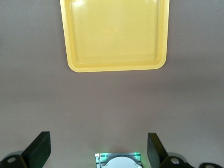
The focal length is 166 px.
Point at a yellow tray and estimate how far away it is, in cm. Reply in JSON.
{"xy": [114, 28], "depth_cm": 55.3}
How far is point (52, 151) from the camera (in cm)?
71.7
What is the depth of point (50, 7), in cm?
53.4
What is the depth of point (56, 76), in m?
0.609
